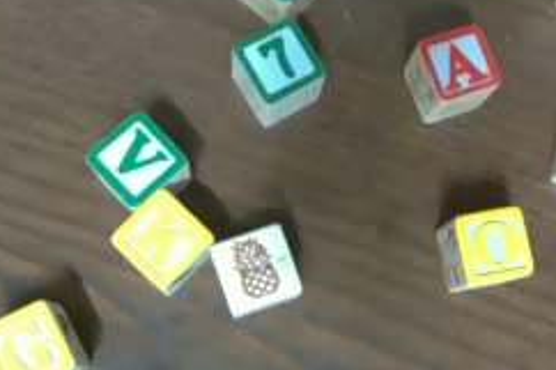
Question: The pineapple drawing at (249, 256) is the destination. Which way should the red-edged cube at (453, 76) be pushed: left or right?
1: left
2: right
Answer: 1

Question: Which way across the photo must the block at (31, 343) be dragged so that it reaches the pineapple drawing at (249, 256)? Select right or left.
1: left
2: right
Answer: 2

Question: Is the red-edged cube at (453, 76) too wide to grasp if the fingers open to 2 centimeters?
1: No
2: Yes
Answer: 2

